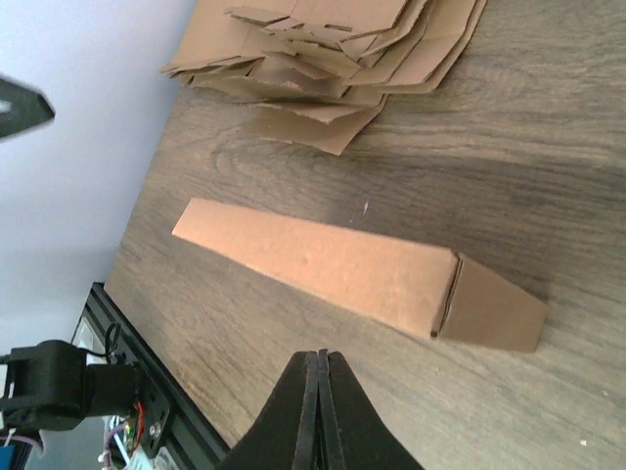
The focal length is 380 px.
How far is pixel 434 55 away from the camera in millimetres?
304

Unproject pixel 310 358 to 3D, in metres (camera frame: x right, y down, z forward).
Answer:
(0.000, 0.028, 0.087)

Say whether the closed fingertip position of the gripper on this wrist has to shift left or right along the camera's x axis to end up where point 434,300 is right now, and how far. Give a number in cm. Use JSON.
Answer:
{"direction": "right", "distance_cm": 4.2}

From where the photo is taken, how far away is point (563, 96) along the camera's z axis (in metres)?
0.247

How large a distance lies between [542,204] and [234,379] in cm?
31.9

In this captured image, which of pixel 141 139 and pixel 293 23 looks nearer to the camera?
pixel 293 23

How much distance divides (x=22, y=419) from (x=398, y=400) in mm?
386

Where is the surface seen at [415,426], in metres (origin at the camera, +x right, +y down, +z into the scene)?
(0.071, 0.130, 0.257)

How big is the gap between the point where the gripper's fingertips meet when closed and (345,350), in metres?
0.224

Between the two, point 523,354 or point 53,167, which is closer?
point 523,354

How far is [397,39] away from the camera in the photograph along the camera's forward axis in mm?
314

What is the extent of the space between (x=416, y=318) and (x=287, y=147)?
1.082ft

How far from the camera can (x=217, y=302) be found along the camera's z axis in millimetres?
444

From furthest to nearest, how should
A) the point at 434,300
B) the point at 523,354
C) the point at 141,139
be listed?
the point at 141,139, the point at 523,354, the point at 434,300

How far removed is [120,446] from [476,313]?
0.544 metres

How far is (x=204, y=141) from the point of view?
1.864 ft

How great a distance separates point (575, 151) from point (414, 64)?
142 millimetres

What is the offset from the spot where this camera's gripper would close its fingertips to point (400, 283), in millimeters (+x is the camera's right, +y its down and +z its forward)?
(32, -16, 48)

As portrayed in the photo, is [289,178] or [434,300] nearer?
[434,300]

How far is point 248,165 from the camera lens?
18.57 inches

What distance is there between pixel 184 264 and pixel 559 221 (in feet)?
1.423

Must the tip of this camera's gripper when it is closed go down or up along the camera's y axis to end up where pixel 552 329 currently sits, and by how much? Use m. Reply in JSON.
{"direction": "down", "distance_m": 0.020}

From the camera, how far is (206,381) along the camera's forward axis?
0.421 meters

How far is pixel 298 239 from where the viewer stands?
184 mm

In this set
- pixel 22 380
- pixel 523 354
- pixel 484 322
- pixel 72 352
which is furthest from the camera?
pixel 72 352

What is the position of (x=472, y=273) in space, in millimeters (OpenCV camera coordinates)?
(60, 14, 140)

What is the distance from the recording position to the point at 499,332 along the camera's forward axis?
6.83 inches
